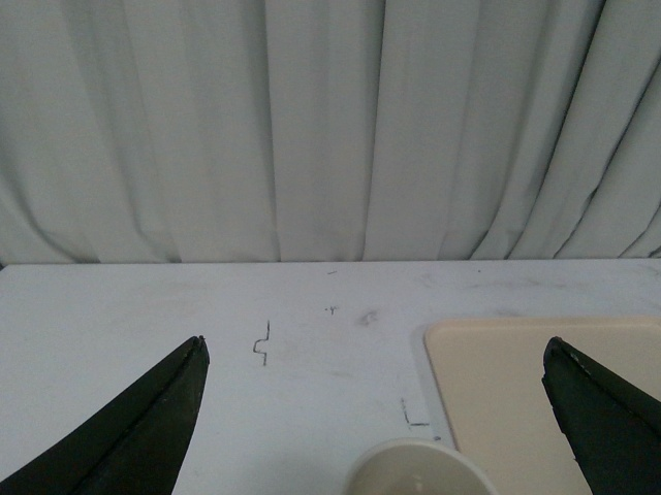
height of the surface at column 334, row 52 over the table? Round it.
11 in
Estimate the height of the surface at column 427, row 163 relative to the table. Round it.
6 in
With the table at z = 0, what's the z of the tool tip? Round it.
10 in
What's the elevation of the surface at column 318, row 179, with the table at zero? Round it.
6 in
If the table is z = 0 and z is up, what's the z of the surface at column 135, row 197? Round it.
4 in
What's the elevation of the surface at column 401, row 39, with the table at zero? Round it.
12 in
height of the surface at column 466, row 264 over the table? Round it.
0 in
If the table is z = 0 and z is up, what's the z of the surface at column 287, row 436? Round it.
0 in
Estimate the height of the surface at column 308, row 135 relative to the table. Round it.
8 in
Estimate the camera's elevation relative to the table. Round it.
13 in
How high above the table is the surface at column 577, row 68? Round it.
11 in
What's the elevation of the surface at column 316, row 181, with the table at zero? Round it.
5 in
